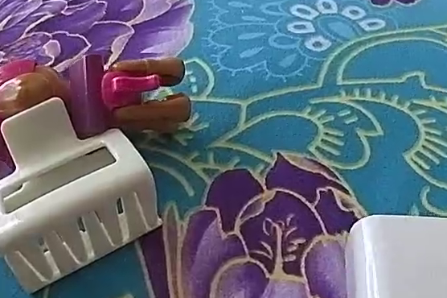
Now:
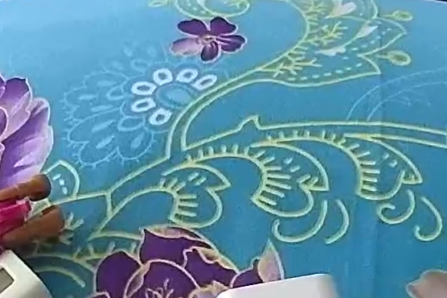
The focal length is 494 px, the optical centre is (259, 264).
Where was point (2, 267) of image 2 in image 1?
[104, 145]
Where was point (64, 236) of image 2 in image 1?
[182, 135]
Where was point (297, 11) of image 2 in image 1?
out of view
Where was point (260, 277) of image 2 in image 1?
hidden
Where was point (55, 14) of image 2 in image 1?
out of view
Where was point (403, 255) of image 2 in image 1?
out of view
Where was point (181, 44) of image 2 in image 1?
out of view
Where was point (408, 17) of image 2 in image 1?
out of view
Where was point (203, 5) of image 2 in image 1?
out of view
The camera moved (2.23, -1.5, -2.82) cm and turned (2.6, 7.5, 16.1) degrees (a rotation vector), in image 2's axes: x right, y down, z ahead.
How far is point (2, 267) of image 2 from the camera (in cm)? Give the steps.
In image 1: (104, 145)
Lens distortion: too large to triangulate
Estimated depth ≈ 17.2 cm
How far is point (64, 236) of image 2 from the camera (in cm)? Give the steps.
In image 1: (182, 135)
Lens distortion: too large to triangulate
Estimated depth ≈ 20.5 cm
